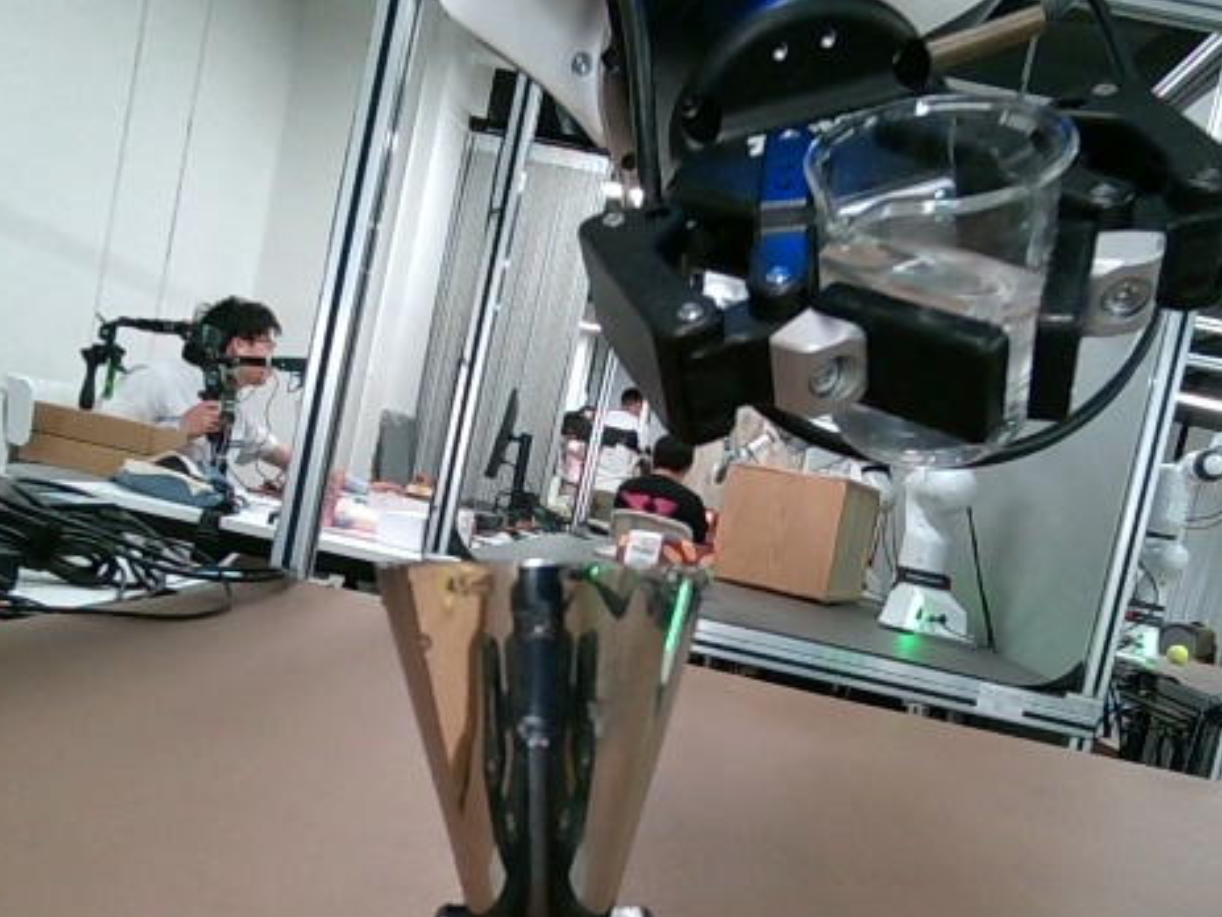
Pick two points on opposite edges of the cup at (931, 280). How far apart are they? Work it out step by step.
Actual size: about 4.7 cm
Endpoints: (823, 280), (1044, 280)
Size in the image = 1044 - 823 = 221 px
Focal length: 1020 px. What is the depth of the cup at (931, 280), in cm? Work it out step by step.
Depth = focal length * actual size / size in the image = 1020 * 4.7 / 221 = 21.7 cm
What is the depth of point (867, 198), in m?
0.217
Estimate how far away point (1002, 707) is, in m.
1.706
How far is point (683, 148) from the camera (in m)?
0.262
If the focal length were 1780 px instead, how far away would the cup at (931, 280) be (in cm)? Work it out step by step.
Depth = focal length * actual size / size in the image = 1780 * 4.7 / 221 = 37.9 cm
